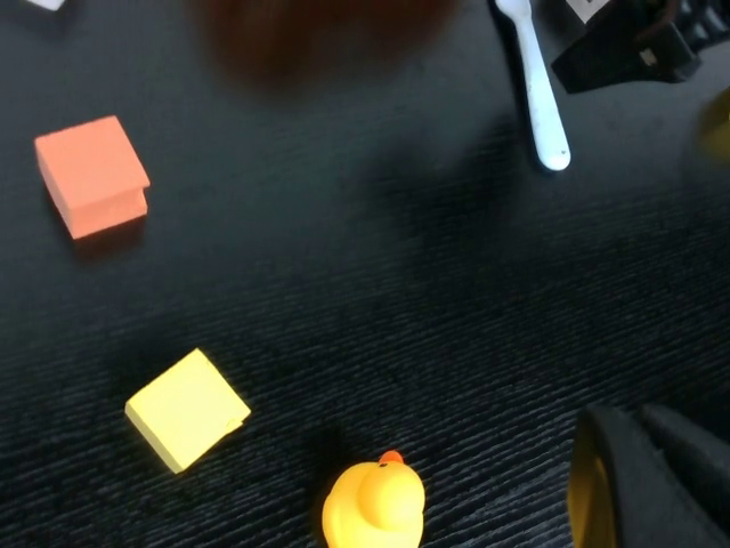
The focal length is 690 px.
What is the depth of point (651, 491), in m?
0.084
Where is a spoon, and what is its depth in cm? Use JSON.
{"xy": [551, 142], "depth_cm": 45.2}
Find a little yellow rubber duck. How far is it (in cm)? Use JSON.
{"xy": [376, 501], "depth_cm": 29.7}
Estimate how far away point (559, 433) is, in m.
0.377
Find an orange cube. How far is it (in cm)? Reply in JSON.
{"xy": [95, 176], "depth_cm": 30.9}
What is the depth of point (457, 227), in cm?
40.8
